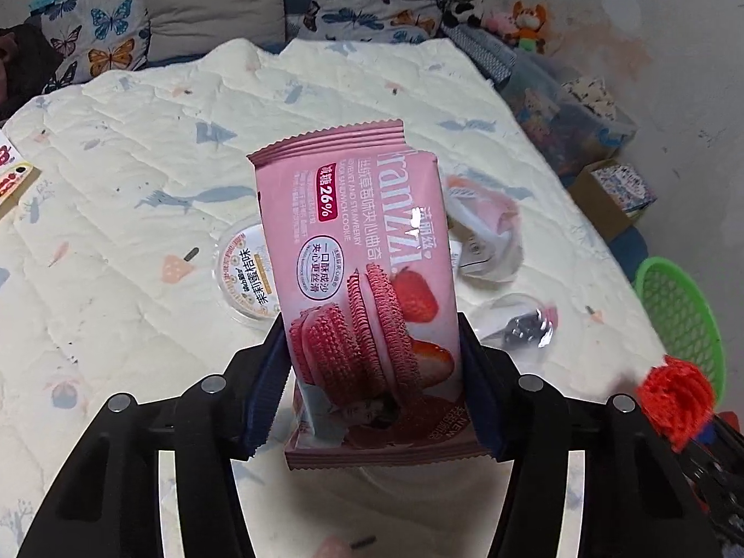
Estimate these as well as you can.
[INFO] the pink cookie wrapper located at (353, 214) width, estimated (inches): 2
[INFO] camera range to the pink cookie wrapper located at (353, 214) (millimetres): 103
